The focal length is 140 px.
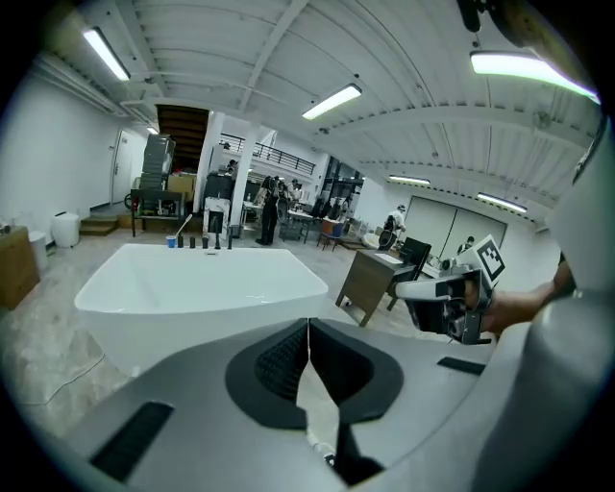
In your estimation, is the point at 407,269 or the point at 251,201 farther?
the point at 251,201

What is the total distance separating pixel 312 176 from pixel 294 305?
594.2cm

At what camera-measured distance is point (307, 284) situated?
37.85 inches

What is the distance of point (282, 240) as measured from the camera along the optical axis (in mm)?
3712

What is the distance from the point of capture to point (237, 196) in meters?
2.881

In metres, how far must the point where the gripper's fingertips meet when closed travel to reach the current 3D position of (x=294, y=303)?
0.737

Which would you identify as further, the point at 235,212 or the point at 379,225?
the point at 379,225

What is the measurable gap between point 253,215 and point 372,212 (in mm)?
4797

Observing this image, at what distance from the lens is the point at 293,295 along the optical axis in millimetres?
804

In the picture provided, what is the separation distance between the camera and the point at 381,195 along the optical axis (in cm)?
540.6

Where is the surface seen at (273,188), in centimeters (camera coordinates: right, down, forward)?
(-57.1, -103.2, 243.2)

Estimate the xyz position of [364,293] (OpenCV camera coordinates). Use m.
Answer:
(0.620, 0.491, 1.428)

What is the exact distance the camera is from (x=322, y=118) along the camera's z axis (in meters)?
2.365

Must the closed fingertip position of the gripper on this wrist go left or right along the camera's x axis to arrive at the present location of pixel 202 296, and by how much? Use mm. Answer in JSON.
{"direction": "left", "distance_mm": 503}

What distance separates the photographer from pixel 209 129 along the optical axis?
7.364ft

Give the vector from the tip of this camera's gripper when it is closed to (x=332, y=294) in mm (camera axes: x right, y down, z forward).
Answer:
(370, 607, 1831)

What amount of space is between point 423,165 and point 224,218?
15.240 ft

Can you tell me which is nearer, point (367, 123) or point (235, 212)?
point (367, 123)

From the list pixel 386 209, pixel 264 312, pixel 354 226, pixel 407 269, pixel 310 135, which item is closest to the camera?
pixel 264 312

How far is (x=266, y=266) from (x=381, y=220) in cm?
570.1

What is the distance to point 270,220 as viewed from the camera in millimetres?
2698

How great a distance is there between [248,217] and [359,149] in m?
3.395

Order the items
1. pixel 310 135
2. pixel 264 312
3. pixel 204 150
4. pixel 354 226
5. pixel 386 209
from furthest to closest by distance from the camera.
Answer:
1. pixel 354 226
2. pixel 386 209
3. pixel 310 135
4. pixel 204 150
5. pixel 264 312

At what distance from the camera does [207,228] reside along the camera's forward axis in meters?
2.409

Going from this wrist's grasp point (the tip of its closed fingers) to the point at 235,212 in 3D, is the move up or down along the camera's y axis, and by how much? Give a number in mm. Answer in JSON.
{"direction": "up", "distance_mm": 810}

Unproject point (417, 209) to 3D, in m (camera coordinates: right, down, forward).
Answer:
(4.048, -1.382, 4.414)

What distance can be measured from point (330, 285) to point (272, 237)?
1.505 m
